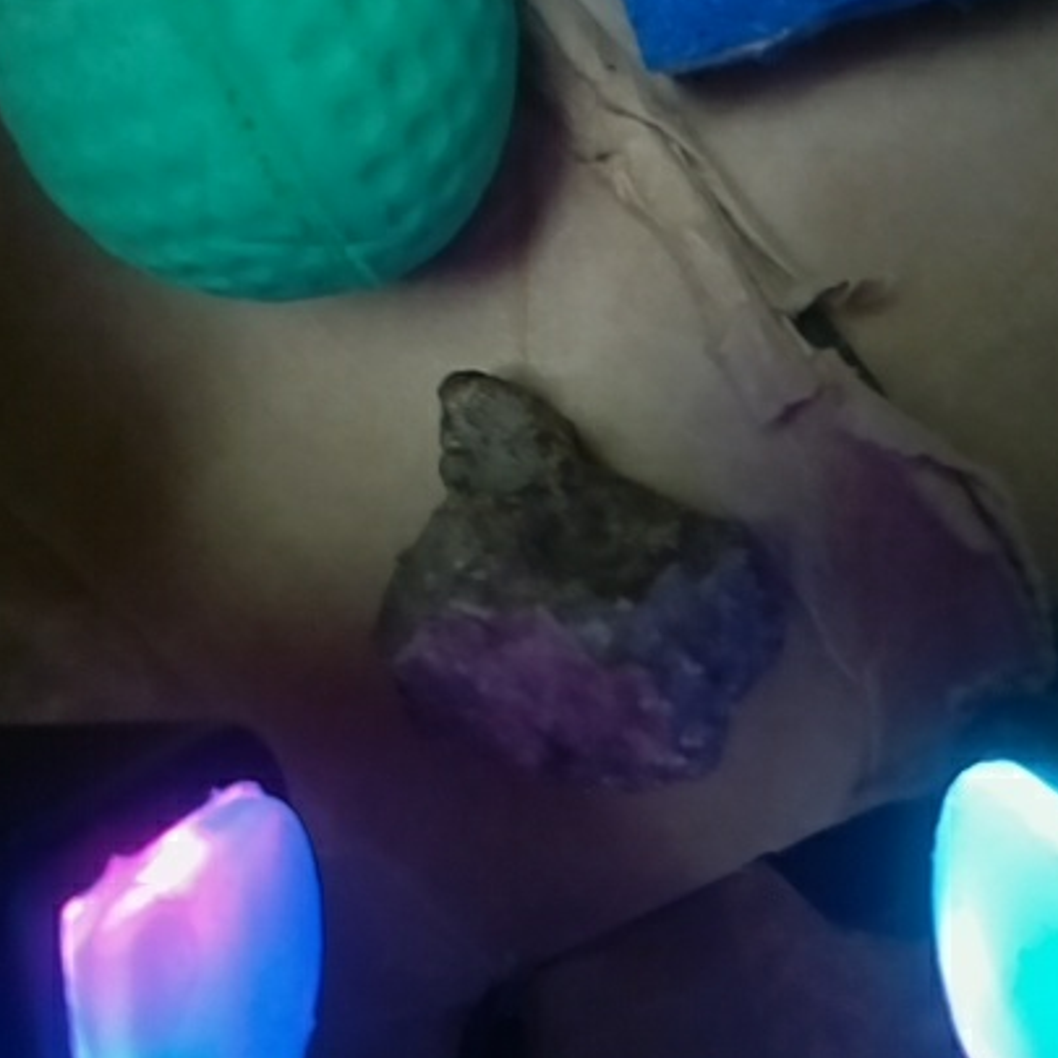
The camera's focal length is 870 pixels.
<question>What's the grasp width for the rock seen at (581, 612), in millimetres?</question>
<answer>31mm</answer>
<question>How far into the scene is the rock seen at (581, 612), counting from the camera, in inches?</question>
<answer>2.7in</answer>
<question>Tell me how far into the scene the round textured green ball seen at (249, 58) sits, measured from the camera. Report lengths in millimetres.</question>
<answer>52mm</answer>
